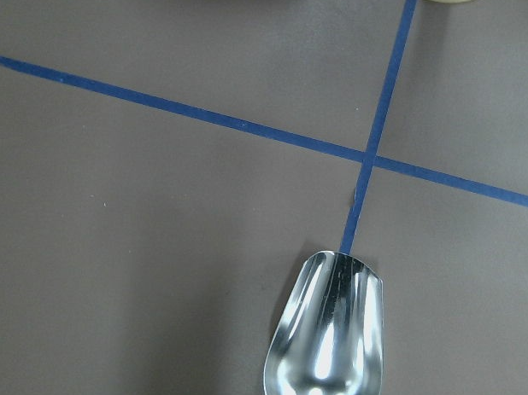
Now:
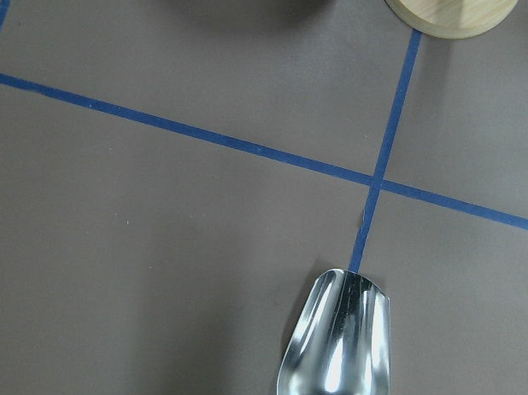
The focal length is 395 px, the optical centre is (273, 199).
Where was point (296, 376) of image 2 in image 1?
[284, 363]
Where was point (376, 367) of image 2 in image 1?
[368, 352]
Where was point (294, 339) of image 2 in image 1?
[282, 324]
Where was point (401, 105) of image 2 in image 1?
[396, 75]
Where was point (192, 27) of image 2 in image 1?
out of view
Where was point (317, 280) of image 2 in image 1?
[306, 262]
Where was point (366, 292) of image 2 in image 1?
[357, 274]
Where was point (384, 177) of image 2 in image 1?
[377, 153]
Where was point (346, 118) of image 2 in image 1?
[336, 90]
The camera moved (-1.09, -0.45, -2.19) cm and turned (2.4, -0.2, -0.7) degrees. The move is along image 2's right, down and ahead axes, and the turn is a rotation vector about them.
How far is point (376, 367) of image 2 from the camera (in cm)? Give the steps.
In image 1: (368, 352)
Lens distortion: small
With the camera's turn undone = (368, 352) rotated by (-2.4, 0.2, 0.7) degrees = (369, 373)
Disparity in x = 369 - 376 = -7 px, too small to triangulate
Estimated depth ≈ 35.2 cm
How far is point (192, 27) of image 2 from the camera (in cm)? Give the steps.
In image 1: out of view, so can't triangulate
Estimated depth ≈ 39.0 cm
